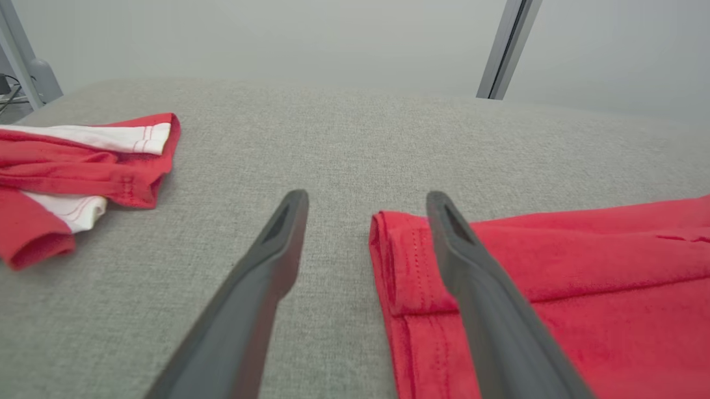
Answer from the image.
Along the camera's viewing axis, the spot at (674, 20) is 53.9 centimetres out.
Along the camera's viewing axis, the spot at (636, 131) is 32.2 centimetres out.
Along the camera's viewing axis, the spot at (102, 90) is 36.4 centimetres out.
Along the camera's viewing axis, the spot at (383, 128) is 29.6 centimetres out.
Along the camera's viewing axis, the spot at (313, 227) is 19.9 centimetres out.
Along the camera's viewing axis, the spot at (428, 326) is 14.4 centimetres out.
